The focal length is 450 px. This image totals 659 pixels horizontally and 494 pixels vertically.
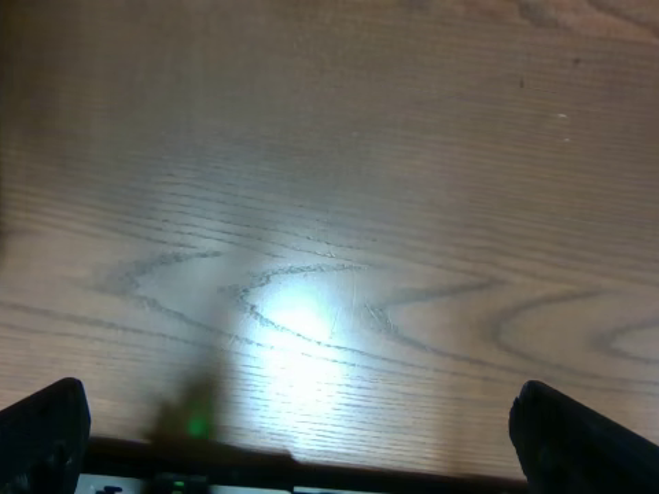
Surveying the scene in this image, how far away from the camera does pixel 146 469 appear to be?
1.250ft

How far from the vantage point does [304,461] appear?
0.409 m

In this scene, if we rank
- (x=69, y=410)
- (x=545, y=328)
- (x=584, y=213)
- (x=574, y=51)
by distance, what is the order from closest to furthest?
1. (x=69, y=410)
2. (x=574, y=51)
3. (x=584, y=213)
4. (x=545, y=328)

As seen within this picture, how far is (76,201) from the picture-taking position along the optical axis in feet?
1.031

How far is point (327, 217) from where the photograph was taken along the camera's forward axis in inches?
13.16

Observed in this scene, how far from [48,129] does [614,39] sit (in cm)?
39.0

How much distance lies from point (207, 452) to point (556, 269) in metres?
0.337

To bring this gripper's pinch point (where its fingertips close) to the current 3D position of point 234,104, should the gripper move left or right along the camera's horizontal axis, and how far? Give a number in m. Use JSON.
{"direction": "left", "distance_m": 0.058}

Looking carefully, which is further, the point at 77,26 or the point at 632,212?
the point at 632,212

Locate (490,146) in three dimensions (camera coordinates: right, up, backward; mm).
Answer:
(114, 72, -326)

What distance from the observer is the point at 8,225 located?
1.036 feet

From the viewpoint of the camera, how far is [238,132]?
30.8cm

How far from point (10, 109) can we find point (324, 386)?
1.044 ft

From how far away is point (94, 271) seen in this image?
0.333 m

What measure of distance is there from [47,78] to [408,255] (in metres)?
0.285

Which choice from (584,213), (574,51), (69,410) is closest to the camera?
(69,410)

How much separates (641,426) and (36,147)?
557 mm

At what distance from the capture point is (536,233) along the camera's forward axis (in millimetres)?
352

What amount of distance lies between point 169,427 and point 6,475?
0.350 meters

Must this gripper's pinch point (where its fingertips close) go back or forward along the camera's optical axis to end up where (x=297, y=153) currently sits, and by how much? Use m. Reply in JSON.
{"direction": "forward", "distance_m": 0.222}

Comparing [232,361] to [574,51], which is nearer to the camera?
[574,51]

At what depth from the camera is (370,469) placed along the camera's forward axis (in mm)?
418

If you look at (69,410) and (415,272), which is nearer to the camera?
(69,410)

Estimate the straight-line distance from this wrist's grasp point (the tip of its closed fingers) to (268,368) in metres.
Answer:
0.290

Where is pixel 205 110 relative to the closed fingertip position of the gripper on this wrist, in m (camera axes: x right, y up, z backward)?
(-0.078, 0.128, -0.207)

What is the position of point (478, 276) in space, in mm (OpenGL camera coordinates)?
(116, -23, -360)

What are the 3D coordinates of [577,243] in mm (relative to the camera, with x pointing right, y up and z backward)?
(191, 3, -357)
